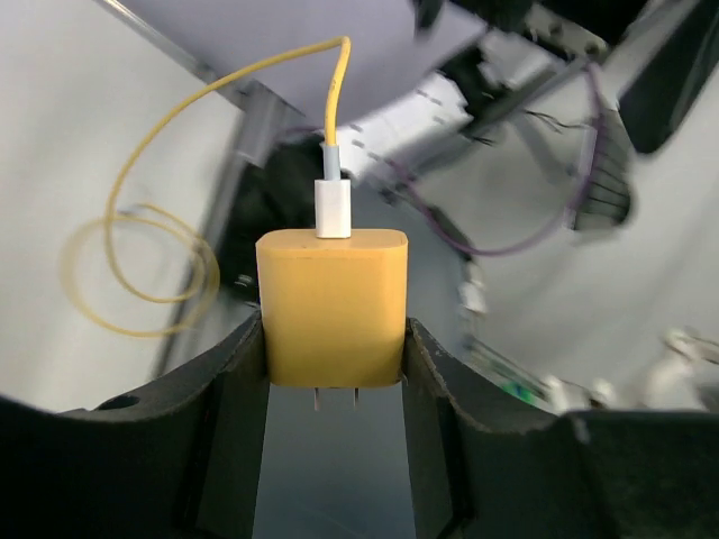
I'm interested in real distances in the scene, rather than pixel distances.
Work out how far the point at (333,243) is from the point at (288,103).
They're about 0.678 m apart.
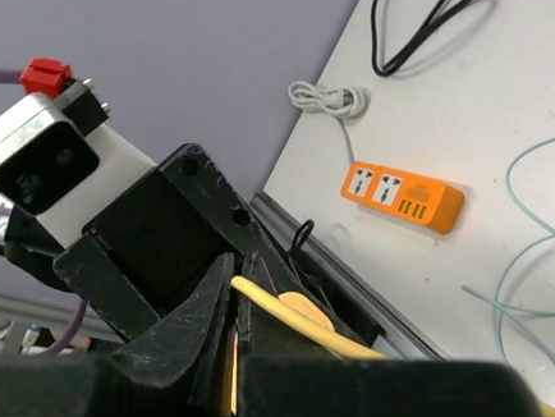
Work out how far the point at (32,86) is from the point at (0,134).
They're about 0.027 m apart.
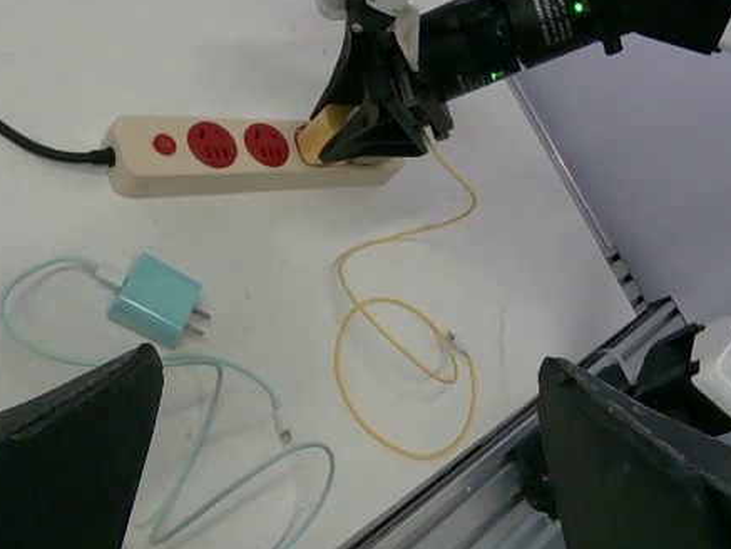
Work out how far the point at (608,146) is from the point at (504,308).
They're about 0.318 m apart.
